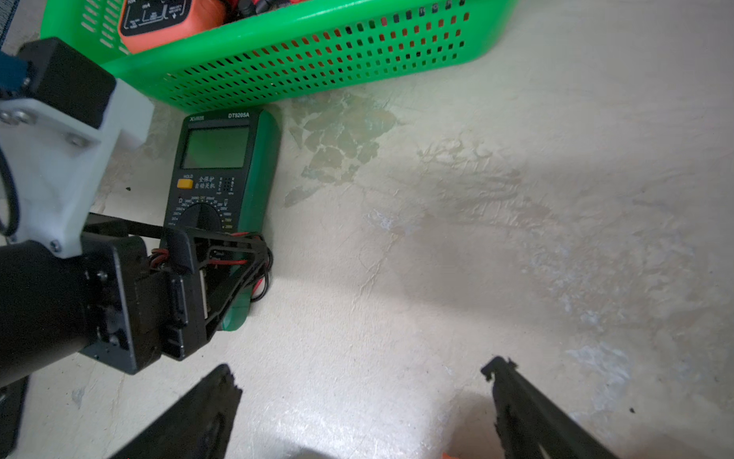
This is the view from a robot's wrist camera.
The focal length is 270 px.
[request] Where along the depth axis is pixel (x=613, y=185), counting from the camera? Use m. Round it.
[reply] 0.18 metres
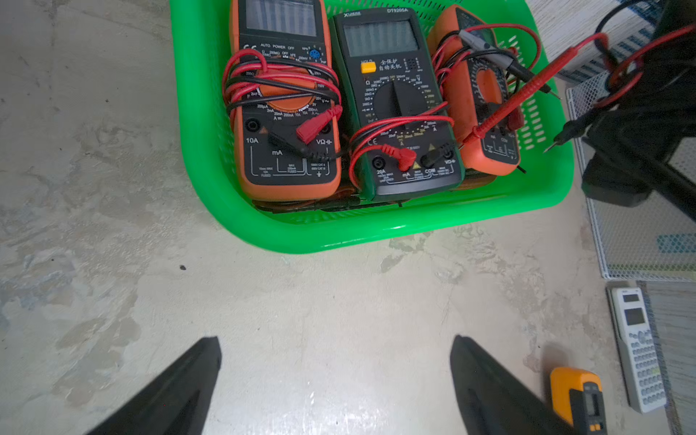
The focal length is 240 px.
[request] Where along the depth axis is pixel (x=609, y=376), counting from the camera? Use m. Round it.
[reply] 0.37 metres
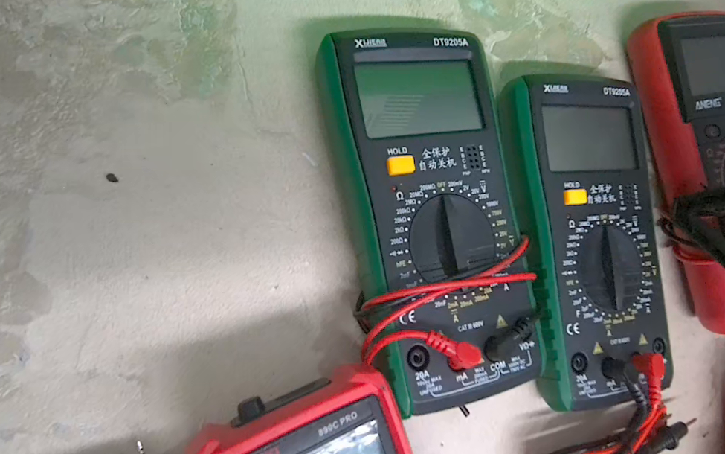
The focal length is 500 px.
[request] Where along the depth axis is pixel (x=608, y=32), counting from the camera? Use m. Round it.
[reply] 0.31 metres
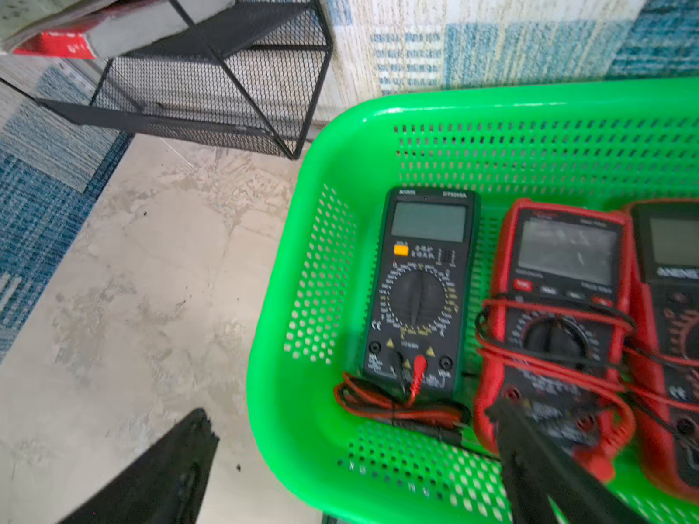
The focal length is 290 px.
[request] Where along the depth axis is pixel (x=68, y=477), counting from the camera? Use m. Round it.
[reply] 0.31 metres
